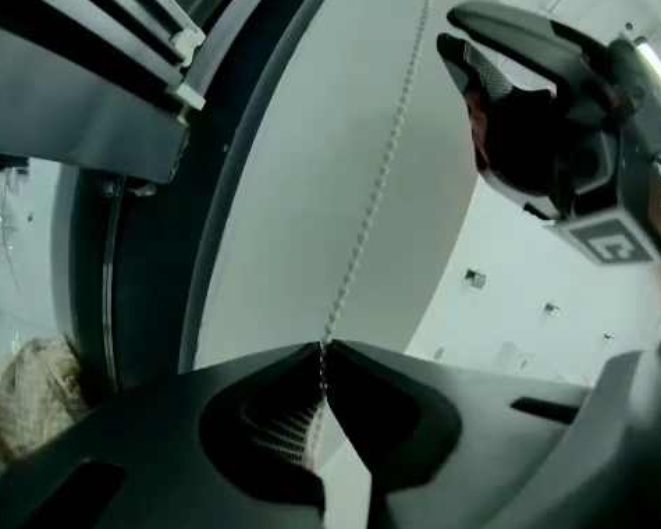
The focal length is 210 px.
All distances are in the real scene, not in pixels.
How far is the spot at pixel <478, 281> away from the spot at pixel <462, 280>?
About 14.9 cm.
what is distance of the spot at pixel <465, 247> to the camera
About 171.2 cm.
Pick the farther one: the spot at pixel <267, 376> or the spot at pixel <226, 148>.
The spot at pixel <226, 148>.
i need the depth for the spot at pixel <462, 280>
About 175.5 cm.
